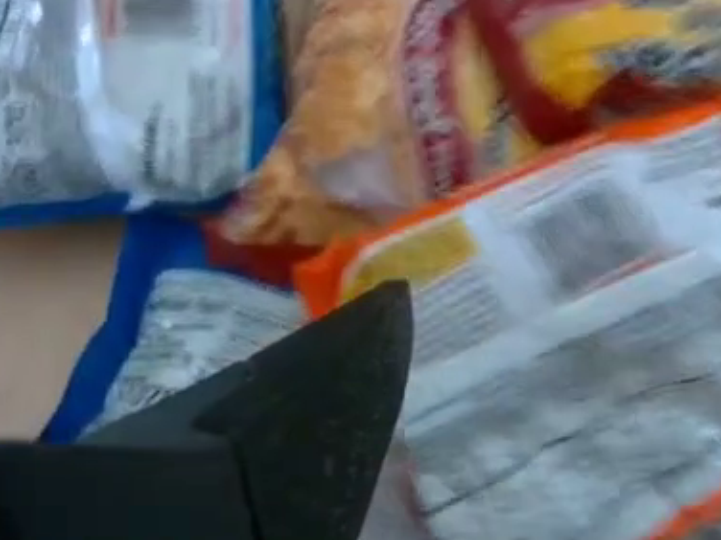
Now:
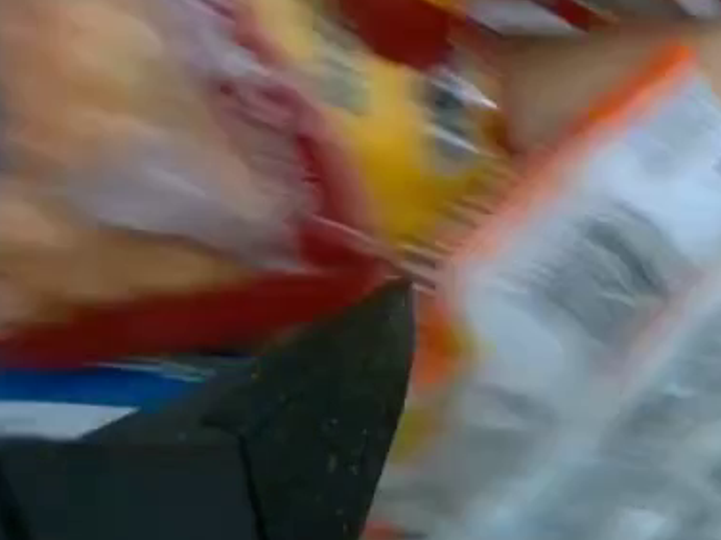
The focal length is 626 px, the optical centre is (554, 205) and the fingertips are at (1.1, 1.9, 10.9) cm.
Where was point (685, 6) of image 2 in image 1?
out of view
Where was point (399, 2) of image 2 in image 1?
[544, 104]
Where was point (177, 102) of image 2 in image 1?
[392, 132]
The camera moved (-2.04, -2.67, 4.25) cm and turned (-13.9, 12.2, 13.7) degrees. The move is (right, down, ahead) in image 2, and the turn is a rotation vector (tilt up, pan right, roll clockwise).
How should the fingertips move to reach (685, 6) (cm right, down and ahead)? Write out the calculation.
Match in image 1: out of view, so can't triangulate
Depth by eye ≈ 19.4 cm
Right of the camera = (x - centre x) * depth / focal length = (685 - 554) * 19.4 / 626 = 4.1 cm
Down from the camera = (y - centre y) * depth / focal length = (6 - 205) * 19.4 / 626 = -6.2 cm
From the fingertips = (right, down, depth) - fingertips = (4.1, -6.2, 19.4) - (1.1, 1.9, 10.9) = (3.0, -8.1, 8.5) cm
Would the fingertips close on that exact spot? no
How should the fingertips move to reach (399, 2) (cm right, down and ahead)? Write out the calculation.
Match in image 1: (544, 104)
Lens distortion: small
Without the rotation = (544, 104) rotated by (13.9, -12.2, -13.7) degrees = (357, -44)
Disparity in y = -44 - 2 = -46 px
Pixels from centre = -44 - 205 = -249 px
Depth = (focal length * move down - pixels from centre * move ahead) / disparity = (626 * (-2.67) - (-249) * 4.25) / (-46) = (-1671.42 - (-1058.25)) / (-46) = -613.17 / (-46) = 13.3 cm
Right of the camera = (x - centre x) * depth / focal length = (399 - 554) * 13.3 / 626 = -3.3 cm
Down from the camera = (y - centre y) * depth / focal length = (2 - 205) * 13.3 / 626 = -4.3 cm
From the fingertips = (right, down, depth) - fingertips = (-3.3, -4.3, 13.3) - (1.1, 1.9, 10.9) = (-4.4, -6.2, 2.4) cm
Would the fingertips close on that exact spot? no
